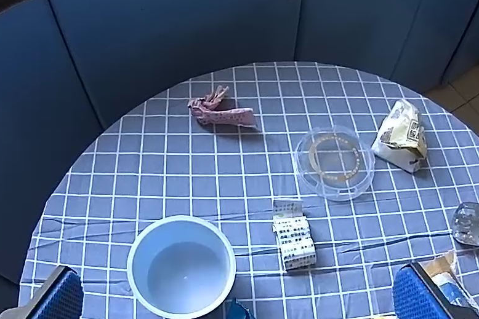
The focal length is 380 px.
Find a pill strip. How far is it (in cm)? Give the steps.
Position in the image: (295, 244)
Edges: (283, 200), (302, 269)
Apparent size = √((302 - 283)² + (269 - 200)²) = 72 px
True size ≈ 6.9 cm
Distance from the camera = focal length · true size / apparent size = 380 · 6.9 / 72 = 36.4 cm
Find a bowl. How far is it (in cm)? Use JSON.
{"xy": [181, 268], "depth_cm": 33.2}
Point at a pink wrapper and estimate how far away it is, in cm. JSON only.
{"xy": [221, 115], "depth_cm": 39.4}
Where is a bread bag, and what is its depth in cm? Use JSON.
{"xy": [402, 136], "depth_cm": 38.0}
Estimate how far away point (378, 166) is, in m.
0.395
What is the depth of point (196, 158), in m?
0.397
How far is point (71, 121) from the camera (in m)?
0.520
